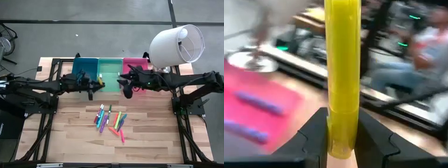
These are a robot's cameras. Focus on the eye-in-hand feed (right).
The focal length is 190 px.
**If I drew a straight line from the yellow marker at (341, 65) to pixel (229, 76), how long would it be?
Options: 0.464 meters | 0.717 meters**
0.464 meters

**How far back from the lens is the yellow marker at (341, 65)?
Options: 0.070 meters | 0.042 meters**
0.070 meters

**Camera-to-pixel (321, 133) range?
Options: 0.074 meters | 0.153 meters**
0.074 meters

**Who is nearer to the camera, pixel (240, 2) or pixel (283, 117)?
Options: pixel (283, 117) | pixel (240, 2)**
pixel (283, 117)

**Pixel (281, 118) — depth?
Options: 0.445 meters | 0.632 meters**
0.445 meters

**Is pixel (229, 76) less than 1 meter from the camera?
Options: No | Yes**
Yes

